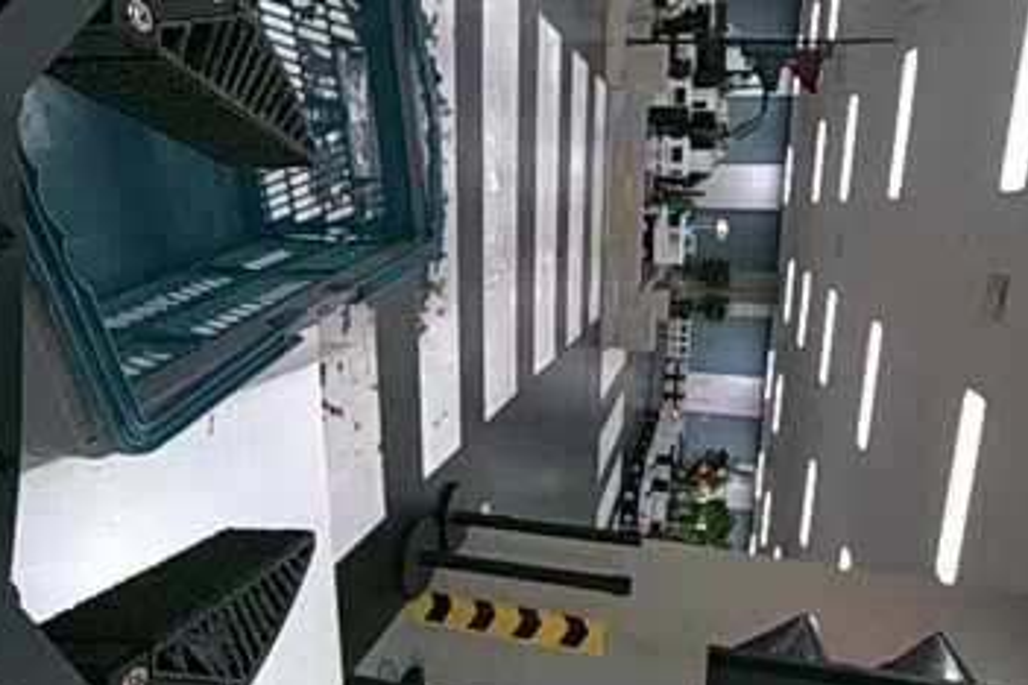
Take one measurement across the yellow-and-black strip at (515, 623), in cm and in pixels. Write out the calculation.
Actual size ≈ 78.0 cm
Opposite edges: (413, 604), (601, 639)
Apparent size = √((601 − 413)² + (639 − 604)²) = 191 px
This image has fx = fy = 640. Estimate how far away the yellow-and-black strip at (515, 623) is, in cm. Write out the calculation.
Depth = focal length × actual size ÷ apparent size = 640 × 78.0 ÷ 191 = 261.4 cm
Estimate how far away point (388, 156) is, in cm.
43.7
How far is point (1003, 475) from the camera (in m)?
3.32
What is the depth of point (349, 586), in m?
2.13
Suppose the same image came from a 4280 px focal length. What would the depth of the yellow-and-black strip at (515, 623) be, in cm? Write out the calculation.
Depth = focal length × actual size ÷ apparent size = 4280 × 78.0 ÷ 191 = 1747.9 cm
